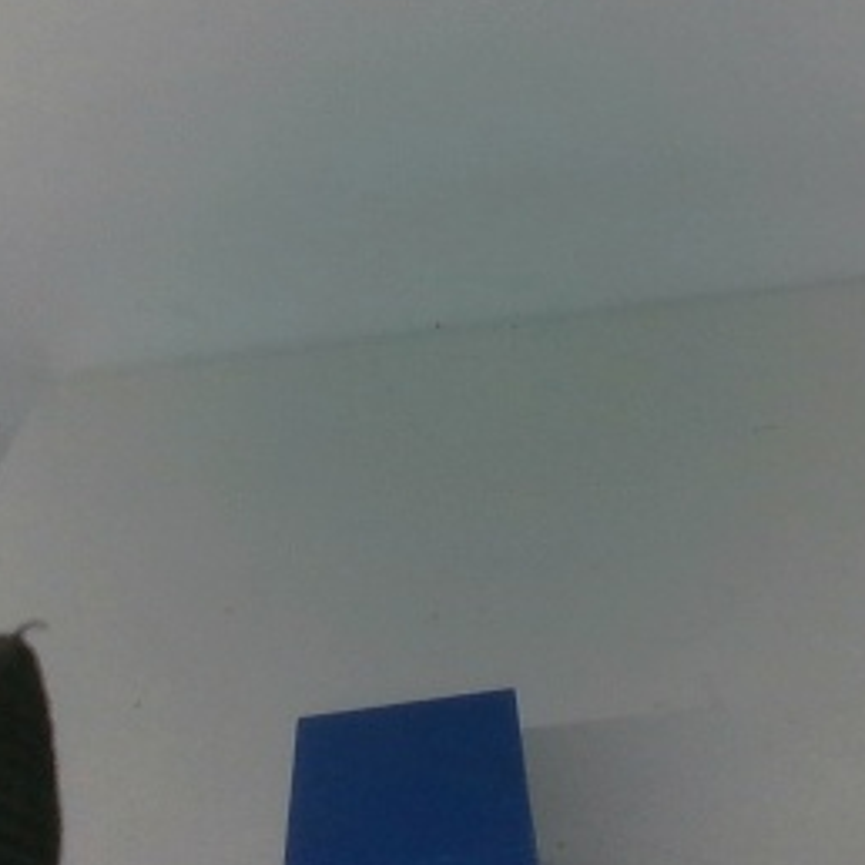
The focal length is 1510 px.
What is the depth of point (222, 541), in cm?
52.3
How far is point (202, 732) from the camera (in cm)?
43.0
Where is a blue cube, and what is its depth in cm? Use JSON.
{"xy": [417, 819], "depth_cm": 31.1}
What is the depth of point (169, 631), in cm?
47.9
